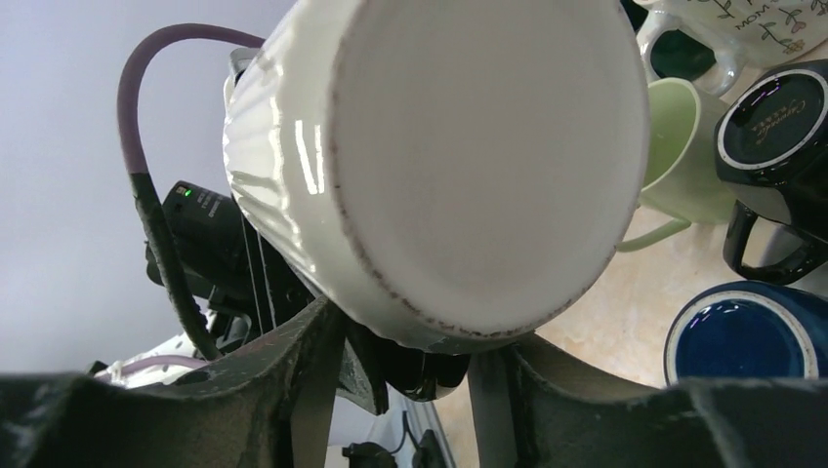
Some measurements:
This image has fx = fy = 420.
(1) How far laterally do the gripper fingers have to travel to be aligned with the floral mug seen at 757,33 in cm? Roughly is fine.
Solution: 24 cm right
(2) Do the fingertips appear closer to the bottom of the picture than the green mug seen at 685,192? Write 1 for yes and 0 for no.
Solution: 1
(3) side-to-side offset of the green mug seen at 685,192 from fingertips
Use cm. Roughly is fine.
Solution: 19 cm right
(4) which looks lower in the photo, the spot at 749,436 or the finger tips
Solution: the spot at 749,436
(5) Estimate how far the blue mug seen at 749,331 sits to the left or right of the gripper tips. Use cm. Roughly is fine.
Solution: 16 cm right
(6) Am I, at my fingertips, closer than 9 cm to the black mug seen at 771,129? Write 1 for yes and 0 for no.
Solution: 0
